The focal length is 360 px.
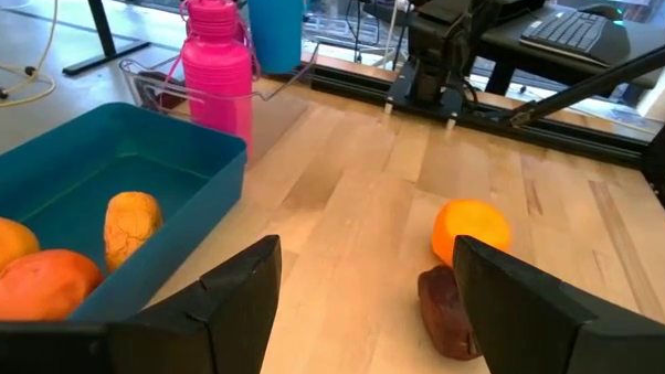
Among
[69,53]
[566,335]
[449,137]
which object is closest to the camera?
[566,335]

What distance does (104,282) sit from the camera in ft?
0.777

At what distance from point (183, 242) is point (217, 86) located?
17.2 centimetres

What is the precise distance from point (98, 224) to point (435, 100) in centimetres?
51.6

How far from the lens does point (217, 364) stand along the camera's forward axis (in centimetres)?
6.4

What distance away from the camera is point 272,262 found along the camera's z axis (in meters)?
0.092

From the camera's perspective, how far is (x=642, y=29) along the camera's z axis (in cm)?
92.6

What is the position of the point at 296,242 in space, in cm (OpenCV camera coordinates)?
(-3.7, 5.7, 36.9)

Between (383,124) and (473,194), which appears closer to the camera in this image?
(473,194)

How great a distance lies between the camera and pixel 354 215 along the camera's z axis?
0.408 metres

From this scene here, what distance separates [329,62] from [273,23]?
1.129 ft

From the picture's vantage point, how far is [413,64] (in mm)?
723

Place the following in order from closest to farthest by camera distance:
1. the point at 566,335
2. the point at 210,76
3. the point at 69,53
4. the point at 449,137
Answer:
1. the point at 566,335
2. the point at 210,76
3. the point at 449,137
4. the point at 69,53

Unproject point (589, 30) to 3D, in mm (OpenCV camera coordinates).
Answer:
(614, -375, 851)

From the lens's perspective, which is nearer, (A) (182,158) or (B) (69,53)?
(A) (182,158)

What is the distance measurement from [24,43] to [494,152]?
135.55 inches

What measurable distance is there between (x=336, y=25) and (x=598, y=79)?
301.5 centimetres

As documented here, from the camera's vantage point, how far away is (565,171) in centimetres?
53.2

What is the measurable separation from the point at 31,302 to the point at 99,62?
2.917 m

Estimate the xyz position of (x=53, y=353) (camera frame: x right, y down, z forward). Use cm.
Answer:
(-2.9, 1.8, 3.7)

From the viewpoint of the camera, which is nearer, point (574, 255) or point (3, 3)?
point (574, 255)

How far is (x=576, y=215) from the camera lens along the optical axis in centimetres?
45.4

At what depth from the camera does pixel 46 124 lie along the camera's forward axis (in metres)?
1.910
